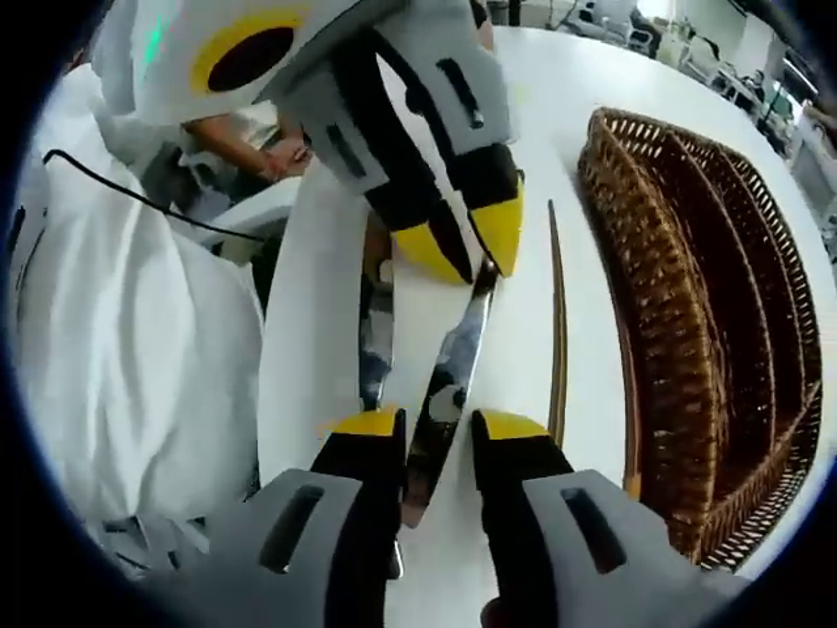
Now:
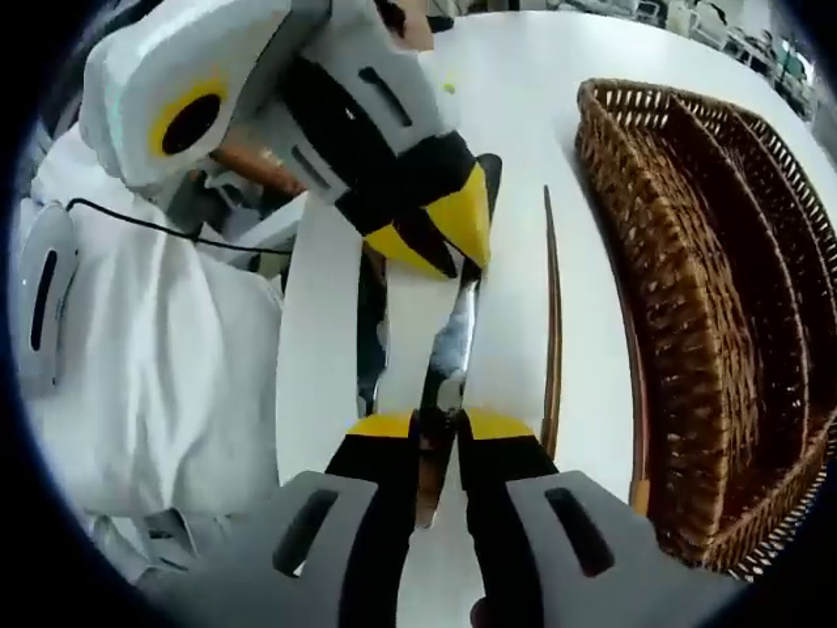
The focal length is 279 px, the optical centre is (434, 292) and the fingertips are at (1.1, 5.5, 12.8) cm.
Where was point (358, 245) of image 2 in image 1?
[361, 241]
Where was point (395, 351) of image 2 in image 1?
[400, 351]
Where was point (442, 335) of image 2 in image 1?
[452, 338]
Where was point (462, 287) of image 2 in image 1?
[476, 293]
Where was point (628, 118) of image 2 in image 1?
[627, 146]
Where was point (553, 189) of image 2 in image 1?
[557, 204]
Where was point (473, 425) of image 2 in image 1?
[489, 425]
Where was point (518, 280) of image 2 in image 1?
[525, 289]
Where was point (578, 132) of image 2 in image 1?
[582, 155]
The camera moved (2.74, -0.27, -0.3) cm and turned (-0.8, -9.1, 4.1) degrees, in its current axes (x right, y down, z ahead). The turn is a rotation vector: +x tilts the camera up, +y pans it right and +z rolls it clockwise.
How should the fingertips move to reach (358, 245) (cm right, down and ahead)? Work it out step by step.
In image 1: (361, 241)
Lens distortion: small
Without the rotation = (361, 241) rotated by (0.8, 9.1, -4.1) degrees = (403, 242)
Disparity in x = 403 - 358 = 45 px
Pixels from centre = 403 - 434 = -31 px
Depth = (focal length · move right - pixels from centre · move ahead) / disparity = (279 · 2.74 - (-31) · (-0.3)) / 45 = (764.46 - 9.3) / 45 = 755.16 / 45 = 16.8 cm
Right of the camera ≈ -4.7 cm
Down from the camera ≈ -3.0 cm
From the fingertips = (right, down, depth) - fingertips = (-4.7, -3.0, 16.8) - (1.1, 5.5, 12.8) = (-5.8, -8.5, 4.0) cm
Between the fingers? no
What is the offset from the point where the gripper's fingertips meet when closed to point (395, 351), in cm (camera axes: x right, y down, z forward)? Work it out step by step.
In image 1: (400, 351)
Lens distortion: small
Without the rotation = (400, 351) rotated by (0.8, 9.1, -4.1) degrees = (449, 347)
Disparity in x = 449 - 395 = 54 px
Pixels from centre = 449 - 434 = 15 px
Depth = (focal length · move right - pixels from centre · move ahead) / disparity = (279 · 2.74 - 15 · (-0.3)) / 54 = (764.46 - (-4.5)) / 54 = 768.96 / 54 = 14.2 cm
Right of the camera = (x - centre x) · depth / focal length = (395 - 434) · 14.2 / 279 = -2.0 cm
Down from the camera = (y - centre y) · depth / focal length = (351 - 292) · 14.2 / 279 = 3.0 cm
From the fingertips = (right, down, depth) - fingertips = (-2.0, 3.0, 14.2) - (1.1, 5.5, 12.8) = (-3.1, -2.5, 1.4) cm
Between the fingers? no
